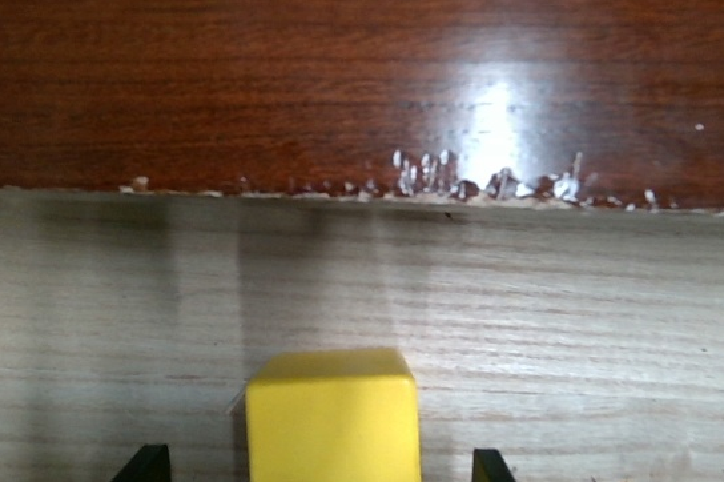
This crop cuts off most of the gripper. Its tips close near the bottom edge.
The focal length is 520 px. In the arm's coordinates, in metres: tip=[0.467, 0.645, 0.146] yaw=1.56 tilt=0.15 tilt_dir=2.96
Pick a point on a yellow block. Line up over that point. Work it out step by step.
Yellow block: at (332, 448)
Going straight down, the gripper lands at: (326, 461)
Offset right in the picture: about 0.003 m
Offset up in the picture: about 0.010 m
Picture right, in the arm's axes = (cos(yaw), sin(yaw)) = (cos(1.56), sin(1.56)) = (0.011, 1.000)
Picture up, in the arm's axes = (-sin(yaw), cos(yaw)) = (-1.000, 0.011)
Move = offset right * picture right + offset up * picture up = 0.003 * (0.011, 1.000) + 0.010 * (-1.000, 0.011) = (-0.010, 0.003) m
Goal = tip + move = (0.467, 0.645) + (-0.010, 0.003) = (0.457, 0.648) m
Length of the move = sqrt((-0.010)^2 + 0.003^2) = 0.010 m
Lined up already (within 0.02 m)? 0.010 < 0.02, so yes
